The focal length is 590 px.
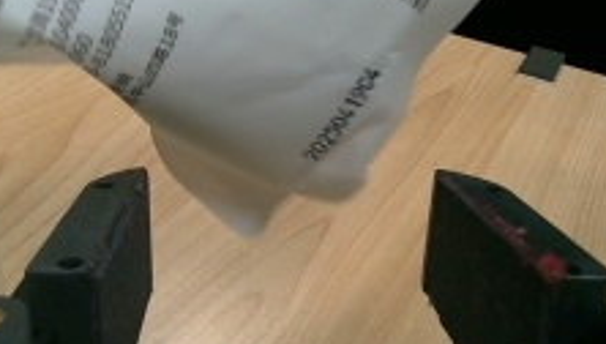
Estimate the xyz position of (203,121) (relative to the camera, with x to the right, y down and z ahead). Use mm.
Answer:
(-16, -8, 92)

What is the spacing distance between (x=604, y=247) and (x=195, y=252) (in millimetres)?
158

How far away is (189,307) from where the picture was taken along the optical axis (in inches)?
7.37

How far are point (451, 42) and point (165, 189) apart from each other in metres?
0.242

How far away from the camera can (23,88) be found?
0.287 meters

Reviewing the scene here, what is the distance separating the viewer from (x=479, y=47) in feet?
1.306

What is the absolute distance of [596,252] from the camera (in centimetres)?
23.8

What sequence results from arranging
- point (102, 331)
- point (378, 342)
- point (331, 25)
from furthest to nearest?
point (378, 342)
point (331, 25)
point (102, 331)

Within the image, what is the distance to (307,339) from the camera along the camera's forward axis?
0.183 metres

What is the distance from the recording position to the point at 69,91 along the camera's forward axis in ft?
0.954

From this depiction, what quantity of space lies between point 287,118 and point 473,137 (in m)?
0.222

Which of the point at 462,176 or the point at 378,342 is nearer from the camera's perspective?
the point at 462,176

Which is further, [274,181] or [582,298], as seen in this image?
[274,181]

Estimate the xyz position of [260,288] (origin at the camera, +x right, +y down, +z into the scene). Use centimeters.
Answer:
(-1.5, 3.9, 19.8)

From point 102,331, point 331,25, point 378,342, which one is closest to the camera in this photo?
point 102,331

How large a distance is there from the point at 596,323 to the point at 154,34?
0.221 feet

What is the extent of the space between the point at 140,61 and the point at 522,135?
260 mm

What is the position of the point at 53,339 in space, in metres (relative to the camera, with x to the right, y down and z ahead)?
(-0.030, 0.020, 0.068)

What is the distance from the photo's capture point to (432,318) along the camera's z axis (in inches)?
7.81

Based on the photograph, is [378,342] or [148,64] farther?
[378,342]

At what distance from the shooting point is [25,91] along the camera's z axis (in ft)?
0.936

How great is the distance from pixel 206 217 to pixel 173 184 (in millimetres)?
24

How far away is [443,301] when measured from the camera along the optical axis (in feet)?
0.324
